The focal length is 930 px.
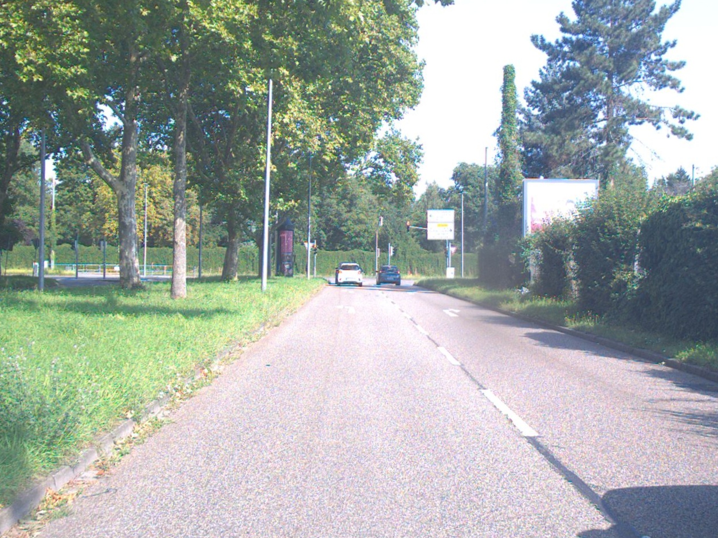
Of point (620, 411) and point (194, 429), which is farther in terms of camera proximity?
point (620, 411)

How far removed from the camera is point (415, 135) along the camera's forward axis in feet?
223

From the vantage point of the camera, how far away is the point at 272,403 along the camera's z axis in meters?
10.1

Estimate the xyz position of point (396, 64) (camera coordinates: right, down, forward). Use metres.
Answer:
(1.62, -8.47, 40.17)

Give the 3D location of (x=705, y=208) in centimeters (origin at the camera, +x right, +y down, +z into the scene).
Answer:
(607, -102, 1603)

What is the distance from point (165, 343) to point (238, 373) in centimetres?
105

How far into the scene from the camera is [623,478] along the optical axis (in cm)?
669

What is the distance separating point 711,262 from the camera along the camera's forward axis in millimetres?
16004

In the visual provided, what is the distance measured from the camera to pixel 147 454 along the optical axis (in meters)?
7.50

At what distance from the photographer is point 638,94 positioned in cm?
4930

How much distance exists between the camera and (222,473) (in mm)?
6847

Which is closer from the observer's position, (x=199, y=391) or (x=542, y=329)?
(x=199, y=391)

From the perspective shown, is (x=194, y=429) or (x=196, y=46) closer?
(x=194, y=429)

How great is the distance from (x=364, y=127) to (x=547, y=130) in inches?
390

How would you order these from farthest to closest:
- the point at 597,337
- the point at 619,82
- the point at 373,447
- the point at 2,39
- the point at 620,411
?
1. the point at 619,82
2. the point at 2,39
3. the point at 597,337
4. the point at 620,411
5. the point at 373,447

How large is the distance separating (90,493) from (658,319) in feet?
46.5

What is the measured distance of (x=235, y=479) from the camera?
22.0ft

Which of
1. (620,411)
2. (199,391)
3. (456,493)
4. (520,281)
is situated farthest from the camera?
(520,281)

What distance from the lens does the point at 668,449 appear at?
26.0 feet

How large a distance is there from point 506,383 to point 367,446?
15.0 ft

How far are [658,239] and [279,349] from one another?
785cm

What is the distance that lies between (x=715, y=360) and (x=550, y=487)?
8.29m

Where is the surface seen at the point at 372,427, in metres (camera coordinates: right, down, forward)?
(0.13, 1.44, 8.84)
